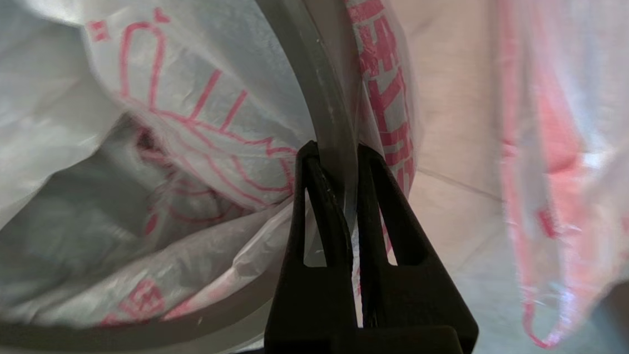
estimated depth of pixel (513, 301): 567 mm.
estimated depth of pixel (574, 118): 244 mm.
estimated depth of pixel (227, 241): 178 mm.
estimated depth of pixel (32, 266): 191 mm.
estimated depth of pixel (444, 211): 472 mm.
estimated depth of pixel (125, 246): 203 mm.
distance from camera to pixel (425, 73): 357 mm.
